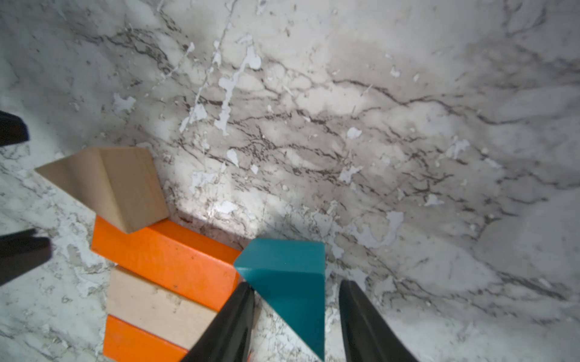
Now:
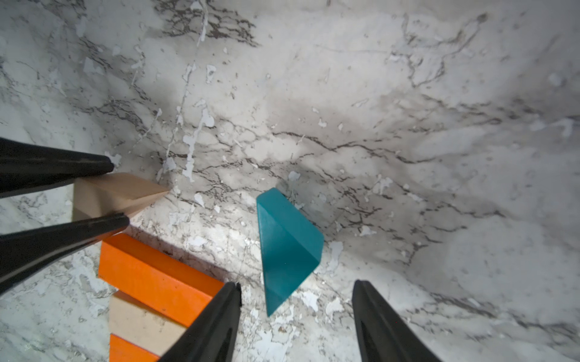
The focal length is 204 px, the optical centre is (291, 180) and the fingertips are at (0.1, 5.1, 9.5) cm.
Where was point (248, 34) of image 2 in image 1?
out of view
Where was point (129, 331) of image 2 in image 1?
[133, 312]
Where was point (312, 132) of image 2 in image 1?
[381, 82]
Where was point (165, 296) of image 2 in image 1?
[177, 270]
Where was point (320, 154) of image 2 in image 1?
[388, 109]
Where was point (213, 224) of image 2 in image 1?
[247, 187]
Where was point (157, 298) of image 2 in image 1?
[168, 272]
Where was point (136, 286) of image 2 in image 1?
[140, 259]
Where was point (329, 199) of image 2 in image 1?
[393, 162]
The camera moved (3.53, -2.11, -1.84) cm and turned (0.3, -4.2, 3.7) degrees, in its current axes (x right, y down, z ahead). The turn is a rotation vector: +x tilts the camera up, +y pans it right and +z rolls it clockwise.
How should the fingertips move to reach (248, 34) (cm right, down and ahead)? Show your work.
Match in image 1: out of view, so can't triangulate
Estimated depth ≈ 11.2 cm
Right of the camera ≈ -2.4 cm
Down from the camera ≈ -7.5 cm
Offset = (right, down, depth) - fingertips = (-2.4, -7.5, 11.2) - (0.1, 5.1, 9.5) = (-2.5, -12.6, 1.7) cm
Between the fingers? no
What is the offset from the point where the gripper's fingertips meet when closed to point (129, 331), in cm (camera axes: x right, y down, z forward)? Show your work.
Match in image 1: (133, 312)
Lens distortion: small
Without the rotation = (133, 312) rotated by (-0.3, 4.2, -3.7) degrees = (163, 316)
Shift in x = 163 - 129 = 34 px
Pixels from centre = 163 - 291 = -128 px
Depth = (focal length × move right - pixels from centre × move ahead) / shift = (204 × 3.53 - (-128) × (-1.84)) / 34 = (720.12 - 235.52) / 34 = 484.6 / 34 = 14.3 cm
Right of the camera ≈ -11.4 cm
Down from the camera ≈ 10.0 cm
Offset = (right, down, depth) - fingertips = (-11.4, 10.0, 14.3) - (0.1, 5.1, 9.5) = (-11.5, 4.9, 4.8) cm
Between the fingers? no
